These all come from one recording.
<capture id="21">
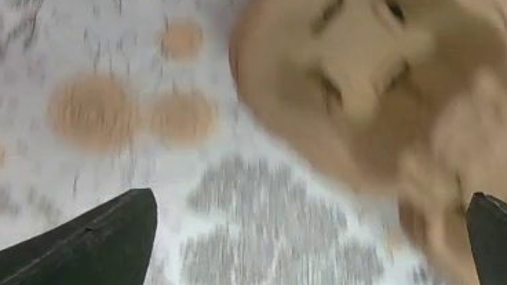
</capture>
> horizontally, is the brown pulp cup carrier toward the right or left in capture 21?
right
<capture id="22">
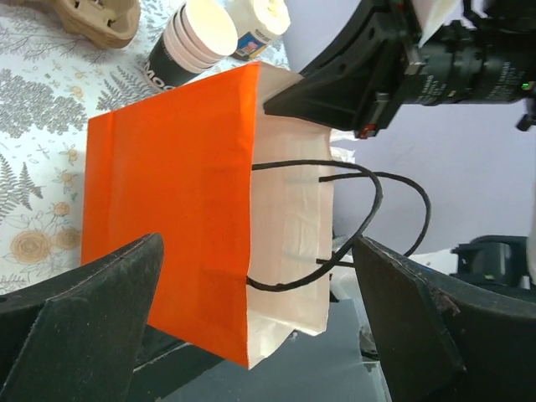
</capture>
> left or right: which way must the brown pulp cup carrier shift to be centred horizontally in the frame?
right
